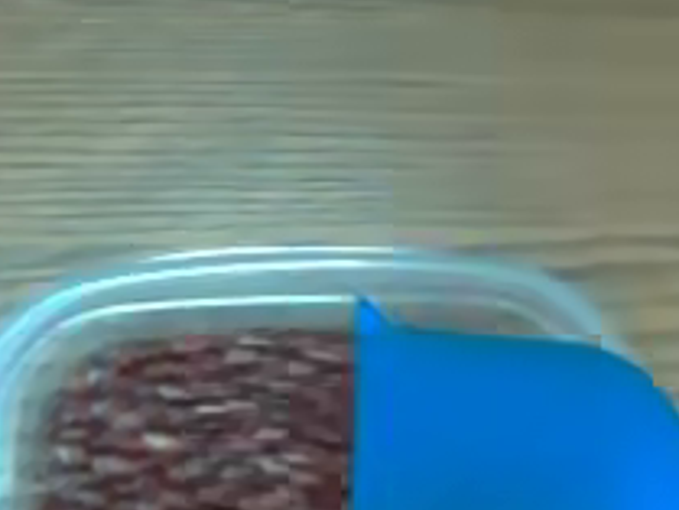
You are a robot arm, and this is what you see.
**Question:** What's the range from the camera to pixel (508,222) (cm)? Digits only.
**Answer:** 33.1

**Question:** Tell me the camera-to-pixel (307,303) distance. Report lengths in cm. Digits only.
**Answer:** 25.9

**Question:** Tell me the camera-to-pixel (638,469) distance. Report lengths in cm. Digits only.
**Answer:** 10.7

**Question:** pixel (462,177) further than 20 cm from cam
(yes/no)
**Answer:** Yes

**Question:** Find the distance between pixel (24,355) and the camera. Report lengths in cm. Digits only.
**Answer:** 24.1

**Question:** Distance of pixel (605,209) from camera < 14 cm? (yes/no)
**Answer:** No

